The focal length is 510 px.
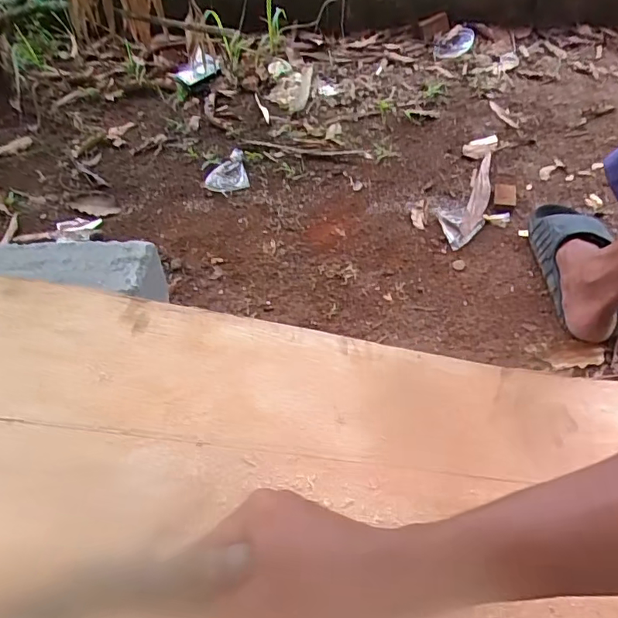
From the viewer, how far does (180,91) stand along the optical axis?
4.163 feet

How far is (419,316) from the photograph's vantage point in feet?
2.574

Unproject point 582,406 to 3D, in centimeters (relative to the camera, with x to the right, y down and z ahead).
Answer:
(33.2, 11.9, 62.0)

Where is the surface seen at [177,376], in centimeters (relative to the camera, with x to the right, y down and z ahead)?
(-13.0, 6.7, 50.5)

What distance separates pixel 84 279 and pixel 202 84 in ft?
2.751

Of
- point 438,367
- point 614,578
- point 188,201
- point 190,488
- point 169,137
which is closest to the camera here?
point 614,578

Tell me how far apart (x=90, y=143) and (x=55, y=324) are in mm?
799

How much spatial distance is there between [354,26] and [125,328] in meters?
1.307

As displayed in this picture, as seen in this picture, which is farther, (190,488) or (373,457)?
(373,457)

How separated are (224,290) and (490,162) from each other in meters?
0.601

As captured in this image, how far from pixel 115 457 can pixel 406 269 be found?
558 mm

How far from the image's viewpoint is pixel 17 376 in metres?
0.470

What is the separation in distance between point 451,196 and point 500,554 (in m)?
0.821

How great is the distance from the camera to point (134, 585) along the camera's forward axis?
0.403 metres

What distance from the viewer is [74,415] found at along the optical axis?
0.464m

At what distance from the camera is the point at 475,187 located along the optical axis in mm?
981

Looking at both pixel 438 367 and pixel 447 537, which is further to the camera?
pixel 438 367

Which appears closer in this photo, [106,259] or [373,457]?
[373,457]

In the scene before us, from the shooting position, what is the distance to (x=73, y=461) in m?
0.442

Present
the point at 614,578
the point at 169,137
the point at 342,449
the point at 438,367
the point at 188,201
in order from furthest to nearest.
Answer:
the point at 169,137
the point at 188,201
the point at 438,367
the point at 342,449
the point at 614,578

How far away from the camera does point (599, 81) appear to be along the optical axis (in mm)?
1232

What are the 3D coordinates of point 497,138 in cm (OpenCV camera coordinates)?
(40.7, -36.8, 110.1)

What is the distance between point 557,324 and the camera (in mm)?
767
